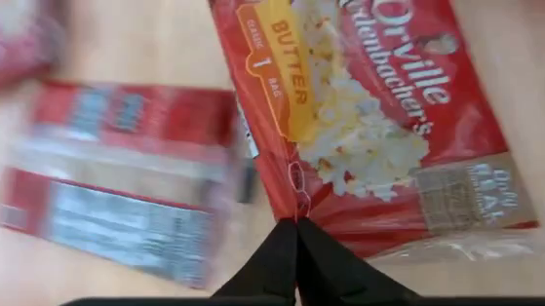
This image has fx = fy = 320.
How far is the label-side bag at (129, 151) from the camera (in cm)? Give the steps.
Real span: about 10.6 cm
Opposite edges: (96, 254), (150, 86)
Span in the image = sqrt((150 - 96)^2 + (254 - 86)^2) = 176 px
Depth = focal length * real span / span in the image = 320 * 10.6 / 176 = 19.3 cm
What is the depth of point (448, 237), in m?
0.122
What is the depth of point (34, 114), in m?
0.230
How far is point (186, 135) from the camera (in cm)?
17.6
